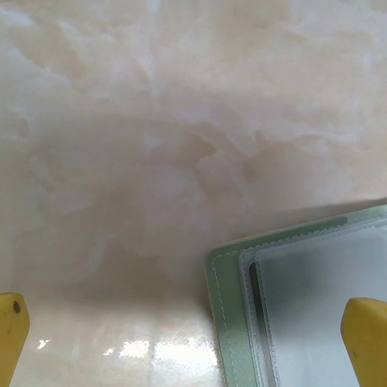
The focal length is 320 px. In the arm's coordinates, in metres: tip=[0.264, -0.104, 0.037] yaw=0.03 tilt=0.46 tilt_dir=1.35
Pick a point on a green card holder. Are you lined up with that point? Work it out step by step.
Green card holder: pixel (308, 297)
Going straight down, the gripper lands at: (176, 285)
Offset right in the picture ≈ 0.051 m
Offset up in the picture ≈ -0.006 m
Picture right, in the arm's axes = (cos(yaw), sin(yaw)) = (cos(0.03), sin(0.03)) = (1.000, 0.030)
Picture up, in the arm's axes = (-sin(yaw), cos(yaw)) = (-0.030, 1.000)
Move = offset right × picture right + offset up × picture up = 0.051 × (1.000, 0.030) + (-0.006) × (-0.030, 1.000) = (0.051, -0.004) m
New position = tip + move = (0.264, -0.104) + (0.051, -0.004) = (0.315, -0.108) m
Distance to move = √(0.051² + (-0.004)²) = 0.051 m
Lined up (within 0.02 m)? 0.051 ≥ 0.02, so no
